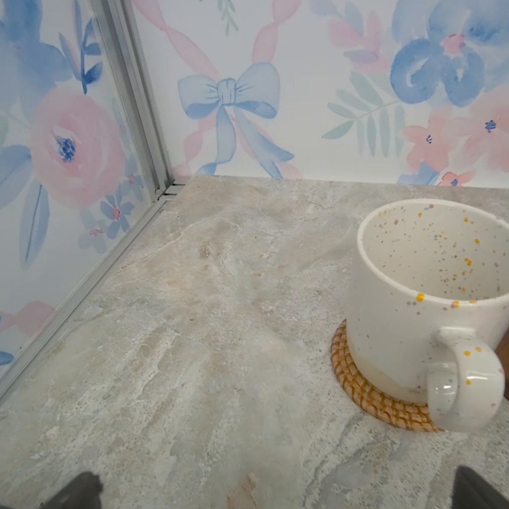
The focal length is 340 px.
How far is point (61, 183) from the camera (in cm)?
38.1
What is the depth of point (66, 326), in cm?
30.8
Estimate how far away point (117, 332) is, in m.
0.296
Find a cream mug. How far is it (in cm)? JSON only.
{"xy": [398, 318], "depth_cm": 17.2}
